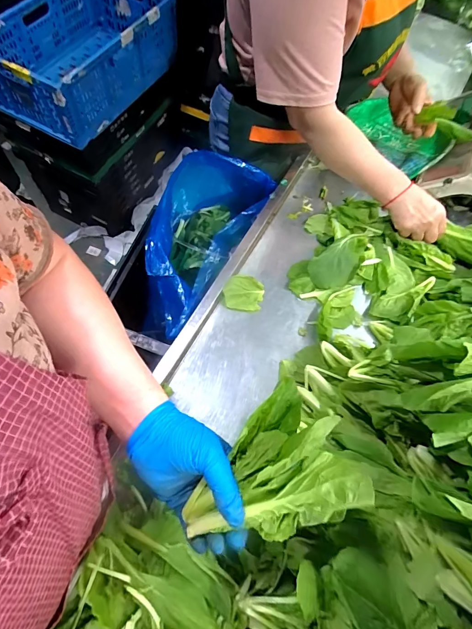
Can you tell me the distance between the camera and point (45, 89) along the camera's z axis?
87.9 centimetres

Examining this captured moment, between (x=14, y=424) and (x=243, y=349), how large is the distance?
0.405 metres

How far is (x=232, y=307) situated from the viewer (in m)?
0.616

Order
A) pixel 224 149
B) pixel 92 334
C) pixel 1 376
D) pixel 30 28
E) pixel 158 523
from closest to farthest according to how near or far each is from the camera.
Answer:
1. pixel 1 376
2. pixel 92 334
3. pixel 158 523
4. pixel 224 149
5. pixel 30 28

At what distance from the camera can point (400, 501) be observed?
0.424m

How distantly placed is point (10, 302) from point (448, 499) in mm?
385

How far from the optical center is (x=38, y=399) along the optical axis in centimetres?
23.5

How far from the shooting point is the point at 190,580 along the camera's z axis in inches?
16.09

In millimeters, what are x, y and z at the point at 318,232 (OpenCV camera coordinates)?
(163, -168, 708)

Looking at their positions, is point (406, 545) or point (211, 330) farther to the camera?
point (211, 330)

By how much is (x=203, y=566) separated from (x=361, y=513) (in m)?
0.187

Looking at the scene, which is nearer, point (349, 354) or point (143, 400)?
point (143, 400)

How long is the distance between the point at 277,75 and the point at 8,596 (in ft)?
2.288

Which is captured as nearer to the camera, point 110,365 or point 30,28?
point 110,365

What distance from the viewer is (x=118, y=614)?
39.0cm

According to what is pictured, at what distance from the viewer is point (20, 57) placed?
1.058 metres

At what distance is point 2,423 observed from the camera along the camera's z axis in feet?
0.698

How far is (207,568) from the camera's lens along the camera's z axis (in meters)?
0.418

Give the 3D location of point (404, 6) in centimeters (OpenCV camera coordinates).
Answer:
(28.7, -53.1, 57.9)

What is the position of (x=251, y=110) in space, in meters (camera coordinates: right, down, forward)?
(0.032, -0.429, 0.697)

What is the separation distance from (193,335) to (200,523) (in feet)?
0.970

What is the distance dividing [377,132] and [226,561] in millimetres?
902

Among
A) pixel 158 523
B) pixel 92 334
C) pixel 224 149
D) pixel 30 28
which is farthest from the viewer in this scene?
pixel 30 28
